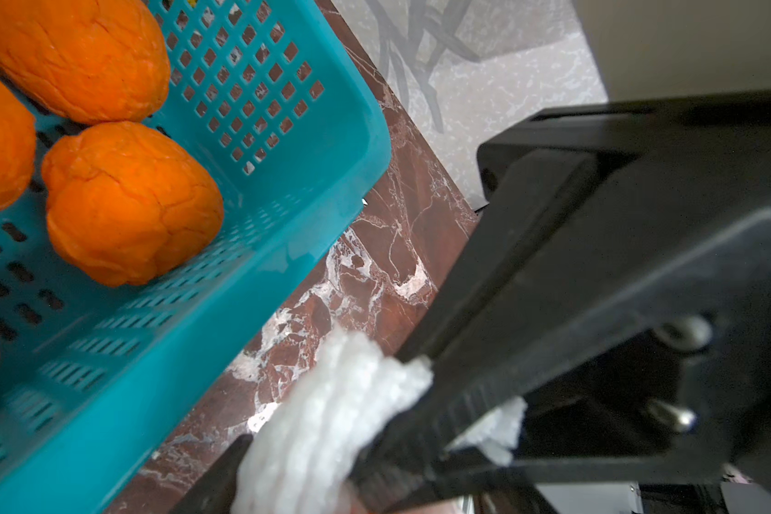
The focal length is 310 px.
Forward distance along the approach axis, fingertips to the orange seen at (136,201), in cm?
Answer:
5 cm or so.
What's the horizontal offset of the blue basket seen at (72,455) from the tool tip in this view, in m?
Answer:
Estimate: 0.06 m left.
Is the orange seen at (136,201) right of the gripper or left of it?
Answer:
Left, judging by the image.
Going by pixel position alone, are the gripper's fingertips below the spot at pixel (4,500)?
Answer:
No.
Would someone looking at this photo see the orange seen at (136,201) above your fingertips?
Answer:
Yes.
